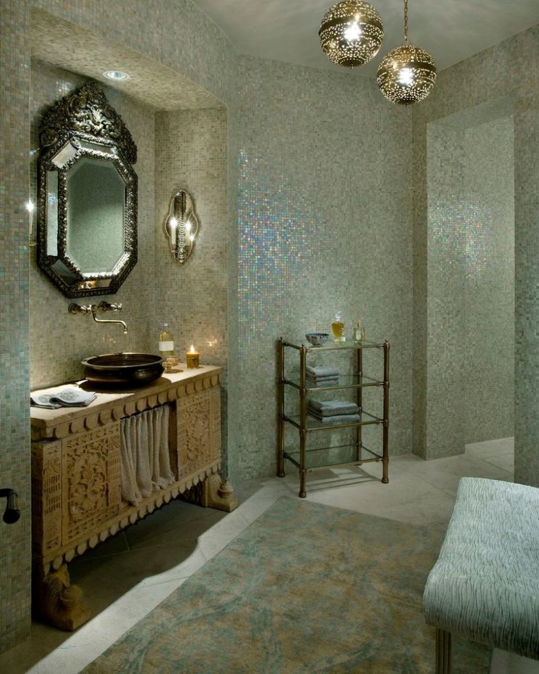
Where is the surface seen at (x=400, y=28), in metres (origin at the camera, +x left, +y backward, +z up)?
(-0.82, -3.39, 1.93)

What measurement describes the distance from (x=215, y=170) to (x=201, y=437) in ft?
5.62

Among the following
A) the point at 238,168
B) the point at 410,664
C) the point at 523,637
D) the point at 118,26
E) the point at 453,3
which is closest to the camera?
the point at 523,637

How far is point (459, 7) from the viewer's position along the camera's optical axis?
3139mm

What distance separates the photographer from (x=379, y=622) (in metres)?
2.30

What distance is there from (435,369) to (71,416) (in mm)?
2913

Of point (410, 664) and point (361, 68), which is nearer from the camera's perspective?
point (410, 664)

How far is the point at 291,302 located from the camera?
13.1 ft

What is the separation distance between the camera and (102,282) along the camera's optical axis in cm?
324

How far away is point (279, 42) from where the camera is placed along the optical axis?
3.55 meters

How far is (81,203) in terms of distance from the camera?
3070 millimetres

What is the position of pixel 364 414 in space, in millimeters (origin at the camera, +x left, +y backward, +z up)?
(-755, -4297, -618)

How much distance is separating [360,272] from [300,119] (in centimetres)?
121

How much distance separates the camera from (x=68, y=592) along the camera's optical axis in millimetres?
2297

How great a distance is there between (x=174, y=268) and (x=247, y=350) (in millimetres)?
763

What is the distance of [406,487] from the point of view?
379 cm

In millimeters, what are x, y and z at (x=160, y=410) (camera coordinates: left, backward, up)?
(610, -3025, -412)

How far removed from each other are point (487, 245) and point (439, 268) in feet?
2.46

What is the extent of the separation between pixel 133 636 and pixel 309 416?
2032 mm

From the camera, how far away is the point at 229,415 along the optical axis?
359cm

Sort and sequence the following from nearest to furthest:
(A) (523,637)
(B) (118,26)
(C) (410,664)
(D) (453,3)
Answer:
1. (A) (523,637)
2. (C) (410,664)
3. (B) (118,26)
4. (D) (453,3)

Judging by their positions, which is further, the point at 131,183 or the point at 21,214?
the point at 131,183
